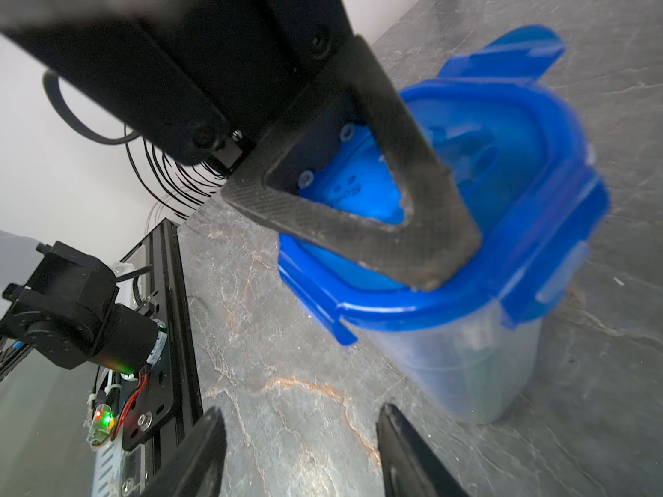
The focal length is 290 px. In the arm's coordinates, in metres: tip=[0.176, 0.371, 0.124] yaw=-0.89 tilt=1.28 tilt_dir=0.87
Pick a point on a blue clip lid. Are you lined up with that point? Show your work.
Blue clip lid: at (522, 178)
Where the gripper would land if lowered vertically: (406, 475)
Offset right in the picture ≈ 0.079 m
Offset up in the picture ≈ 0.032 m
Picture right, in the arm's axes = (cos(yaw), sin(yaw)) = (cos(-0.89), sin(-0.89)) = (0.629, -0.777)
Picture up, in the arm's axes = (-sin(yaw), cos(yaw)) = (0.777, 0.629)
Move = offset right × picture right + offset up × picture up = 0.079 × (0.629, -0.777) + 0.032 × (0.777, 0.629) = (0.075, -0.041) m
Goal = tip + move = (0.176, 0.371) + (0.075, -0.041) = (0.251, 0.330) m
Length of the move = √(0.075² + (-0.041)²) = 0.085 m
Lined up (within 0.02 m)? 0.085 ≥ 0.02, so no
